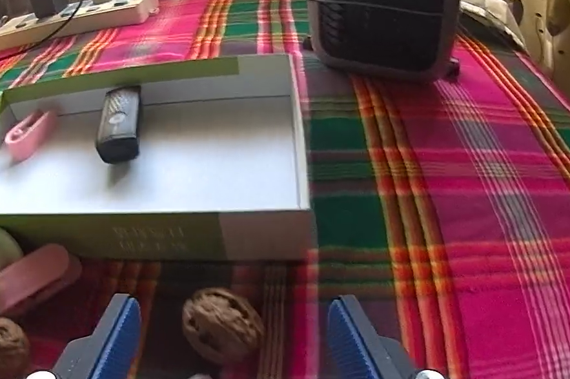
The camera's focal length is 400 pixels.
**Question:** Which way should someone move the black remote so it appears centred left-to-right in the photo, with the camera unchanged?
A: right
B: left
**Answer:** A

**Question:** Using the brown walnut as the anchor, which vertical direction in the image is the shallow green-sided cardboard box seen at (x=272, y=224)? Select up or down.
A: down
B: up
**Answer:** B

**Question:** The black remote is the goal: which vertical direction on screen gets the brown walnut there?
A: down
B: up
**Answer:** B

**Question:** If the black remote were pushed to the brown walnut, would it move closer to the viewer or farther from the viewer?
A: closer
B: farther
**Answer:** A

**Question:** If the black remote stays put, does the shallow green-sided cardboard box seen at (x=272, y=224) need a nudge closer to the camera or farther from the camera to meet it?
A: closer
B: farther
**Answer:** B

**Question:** Which side of the shallow green-sided cardboard box seen at (x=272, y=224) is the black remote on in the image, left or right?
A: right
B: left
**Answer:** B

**Question:** Can you tell me if the black remote is right or left of the brown walnut in this shot?
A: left
B: right
**Answer:** A

